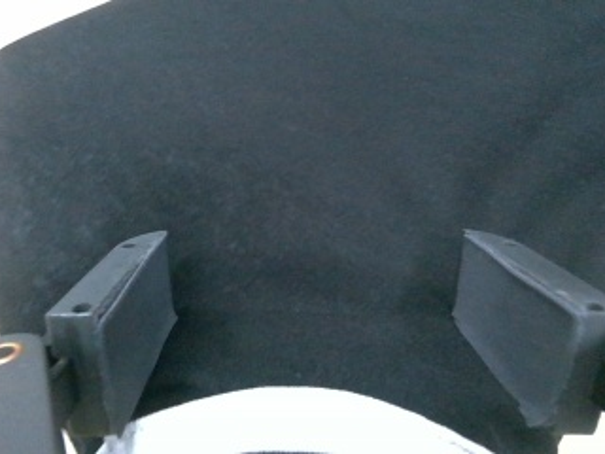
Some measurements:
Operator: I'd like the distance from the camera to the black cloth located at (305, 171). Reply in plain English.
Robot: Measured from the camera, the black cloth located at (305, 171) is 150 millimetres away.
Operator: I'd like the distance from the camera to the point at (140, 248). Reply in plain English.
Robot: Measured from the camera, the point at (140, 248) is 91 millimetres away.
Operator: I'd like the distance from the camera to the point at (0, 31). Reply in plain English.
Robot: Measured from the camera, the point at (0, 31) is 179 millimetres away.
